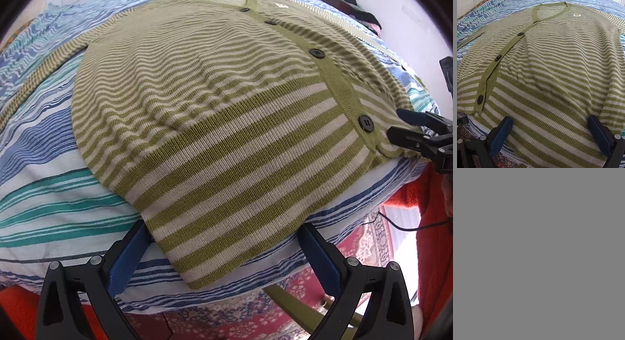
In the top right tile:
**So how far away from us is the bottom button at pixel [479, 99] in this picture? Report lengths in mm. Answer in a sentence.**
Seen from the camera, the bottom button at pixel [479, 99] lies at a depth of 118 millimetres.

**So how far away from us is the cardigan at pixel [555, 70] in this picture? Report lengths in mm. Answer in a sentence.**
Seen from the camera, the cardigan at pixel [555, 70] lies at a depth of 113 millimetres.

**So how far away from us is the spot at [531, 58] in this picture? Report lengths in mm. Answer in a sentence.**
Seen from the camera, the spot at [531, 58] lies at a depth of 126 millimetres.

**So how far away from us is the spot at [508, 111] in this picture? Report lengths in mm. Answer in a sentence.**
Seen from the camera, the spot at [508, 111] lies at a depth of 103 millimetres.

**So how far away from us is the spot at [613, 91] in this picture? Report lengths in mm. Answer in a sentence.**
Seen from the camera, the spot at [613, 91] lies at a depth of 83 millimetres.

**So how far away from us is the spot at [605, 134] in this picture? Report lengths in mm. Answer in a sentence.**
Seen from the camera, the spot at [605, 134] lies at a depth of 59 millimetres.

